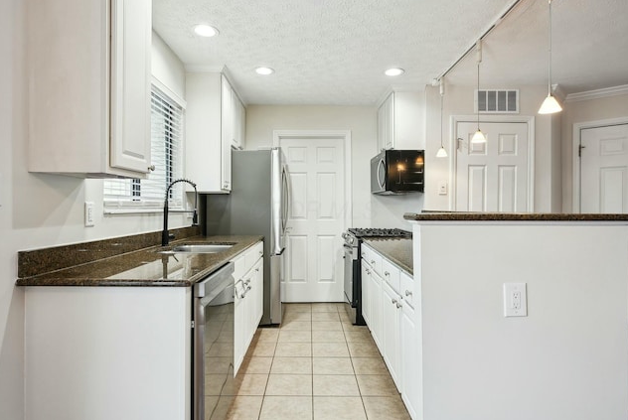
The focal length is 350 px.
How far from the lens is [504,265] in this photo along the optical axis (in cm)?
145

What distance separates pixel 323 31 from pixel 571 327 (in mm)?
2246

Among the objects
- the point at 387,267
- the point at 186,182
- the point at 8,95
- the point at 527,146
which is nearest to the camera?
the point at 8,95

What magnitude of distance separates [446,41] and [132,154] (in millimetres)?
2335

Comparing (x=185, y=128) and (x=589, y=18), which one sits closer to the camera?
(x=589, y=18)

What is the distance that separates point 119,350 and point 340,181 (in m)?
3.30

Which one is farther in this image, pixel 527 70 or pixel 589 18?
pixel 527 70

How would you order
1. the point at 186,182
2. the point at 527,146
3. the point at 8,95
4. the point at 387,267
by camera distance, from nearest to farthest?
the point at 8,95
the point at 387,267
the point at 186,182
the point at 527,146

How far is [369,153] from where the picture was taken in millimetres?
4284

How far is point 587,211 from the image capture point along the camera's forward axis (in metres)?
3.62

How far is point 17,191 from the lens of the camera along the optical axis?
1298mm

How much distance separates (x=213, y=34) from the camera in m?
2.45

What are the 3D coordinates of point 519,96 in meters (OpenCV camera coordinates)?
(2.13, -1.18, 3.60)

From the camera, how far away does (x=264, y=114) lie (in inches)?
167

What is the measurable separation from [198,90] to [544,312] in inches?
116

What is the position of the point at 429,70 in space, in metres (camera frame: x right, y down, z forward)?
(1.06, -1.28, 3.17)

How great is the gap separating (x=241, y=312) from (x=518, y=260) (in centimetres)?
169

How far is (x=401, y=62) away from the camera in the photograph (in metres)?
2.98

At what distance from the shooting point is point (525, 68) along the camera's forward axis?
10.3 feet

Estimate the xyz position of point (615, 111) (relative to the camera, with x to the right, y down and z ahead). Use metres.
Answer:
(3.11, -1.02, 3.57)

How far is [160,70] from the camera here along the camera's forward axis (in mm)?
2508

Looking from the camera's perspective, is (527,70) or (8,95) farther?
(527,70)

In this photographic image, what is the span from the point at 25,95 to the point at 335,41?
1.96 m
